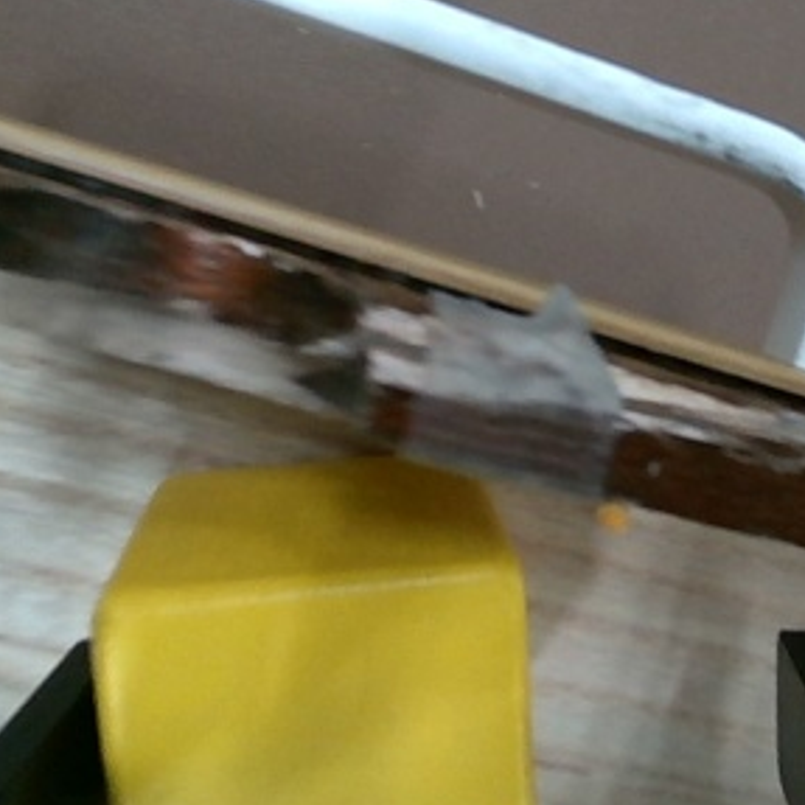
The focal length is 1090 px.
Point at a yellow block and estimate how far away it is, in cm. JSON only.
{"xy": [315, 663], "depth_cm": 12.0}
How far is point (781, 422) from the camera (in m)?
0.112
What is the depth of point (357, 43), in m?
0.264
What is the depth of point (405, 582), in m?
0.121
